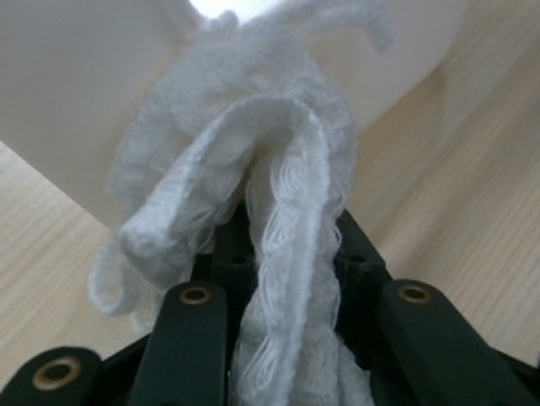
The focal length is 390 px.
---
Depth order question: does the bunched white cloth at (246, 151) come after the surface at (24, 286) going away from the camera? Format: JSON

{"answer": false}

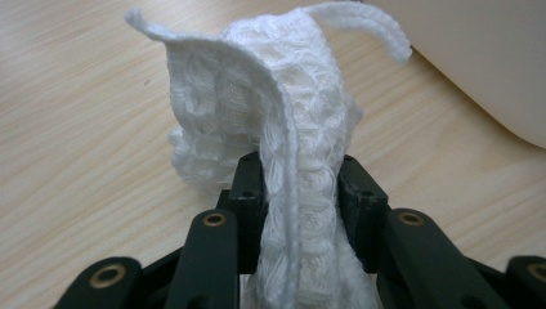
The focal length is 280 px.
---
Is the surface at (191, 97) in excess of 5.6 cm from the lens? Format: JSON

{"answer": true}

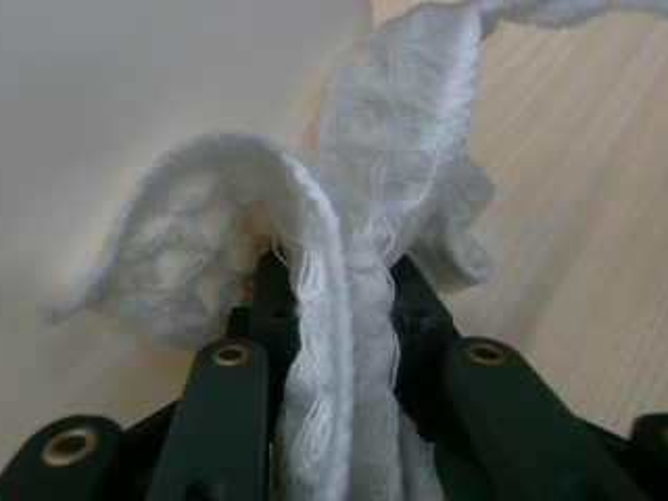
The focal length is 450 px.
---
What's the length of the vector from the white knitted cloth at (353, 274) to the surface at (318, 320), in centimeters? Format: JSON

{"answer_cm": 1.1}

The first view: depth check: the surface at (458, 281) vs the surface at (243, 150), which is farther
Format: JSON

{"answer": "surface at (458, 281)"}

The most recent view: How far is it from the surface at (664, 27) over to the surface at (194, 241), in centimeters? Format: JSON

{"answer_cm": 22.2}

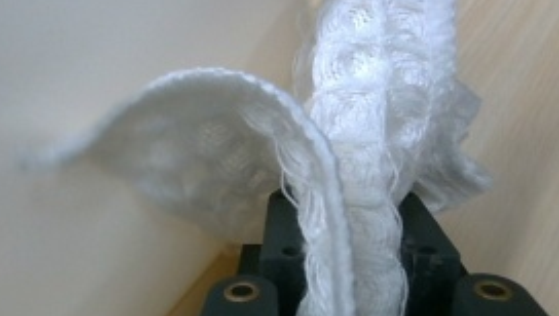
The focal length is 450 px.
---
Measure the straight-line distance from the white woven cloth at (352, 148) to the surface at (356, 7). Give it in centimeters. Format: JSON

{"answer_cm": 3.3}

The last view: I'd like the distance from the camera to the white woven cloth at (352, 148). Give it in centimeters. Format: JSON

{"answer_cm": 8.3}

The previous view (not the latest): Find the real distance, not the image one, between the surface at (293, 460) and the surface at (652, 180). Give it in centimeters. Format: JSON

{"answer_cm": 15.8}

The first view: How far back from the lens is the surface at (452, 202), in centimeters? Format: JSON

{"answer_cm": 14.8}

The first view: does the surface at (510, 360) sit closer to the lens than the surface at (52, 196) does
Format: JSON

{"answer": true}

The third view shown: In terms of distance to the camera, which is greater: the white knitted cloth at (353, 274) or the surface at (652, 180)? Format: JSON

{"answer": "surface at (652, 180)"}

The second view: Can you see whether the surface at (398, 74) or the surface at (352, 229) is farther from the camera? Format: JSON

{"answer": "surface at (398, 74)"}

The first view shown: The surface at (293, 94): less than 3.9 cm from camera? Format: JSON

{"answer": false}

